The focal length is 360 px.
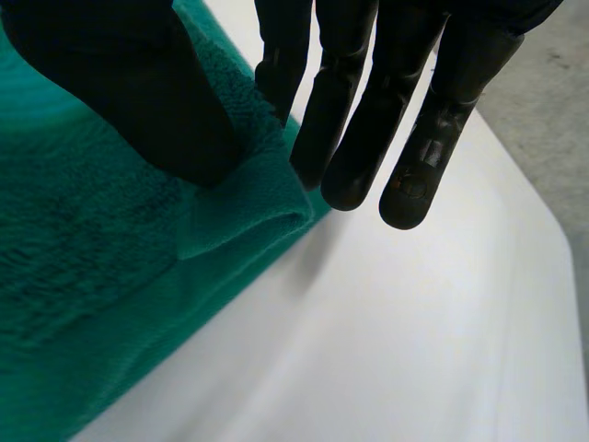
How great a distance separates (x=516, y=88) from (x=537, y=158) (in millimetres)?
107

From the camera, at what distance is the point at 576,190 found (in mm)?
517

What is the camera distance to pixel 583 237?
0.540m

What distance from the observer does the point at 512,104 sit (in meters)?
0.510

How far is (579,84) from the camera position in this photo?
0.461 metres

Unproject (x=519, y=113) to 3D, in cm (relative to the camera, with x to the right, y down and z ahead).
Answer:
(32.4, -14.8, 51.0)

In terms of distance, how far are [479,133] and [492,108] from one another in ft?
0.269

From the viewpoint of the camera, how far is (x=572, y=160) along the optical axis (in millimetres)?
503

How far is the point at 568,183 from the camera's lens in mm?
519

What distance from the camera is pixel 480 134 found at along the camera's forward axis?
473 mm

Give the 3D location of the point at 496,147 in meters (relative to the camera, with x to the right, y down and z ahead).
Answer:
(0.283, -0.097, 0.496)

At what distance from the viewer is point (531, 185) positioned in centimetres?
52.9

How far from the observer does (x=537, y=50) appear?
46.7cm

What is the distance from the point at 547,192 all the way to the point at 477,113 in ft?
0.534

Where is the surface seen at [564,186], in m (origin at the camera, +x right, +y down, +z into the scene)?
(0.398, -0.046, 0.523)
